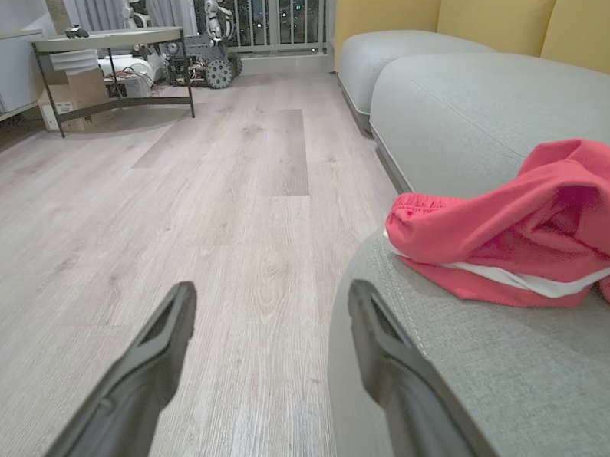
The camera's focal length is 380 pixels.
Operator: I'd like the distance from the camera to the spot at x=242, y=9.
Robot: 3.54 m
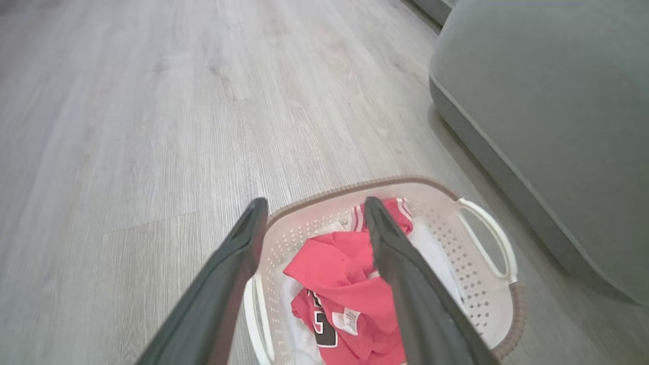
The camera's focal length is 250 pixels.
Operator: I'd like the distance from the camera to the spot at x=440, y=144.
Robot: 0.60 m
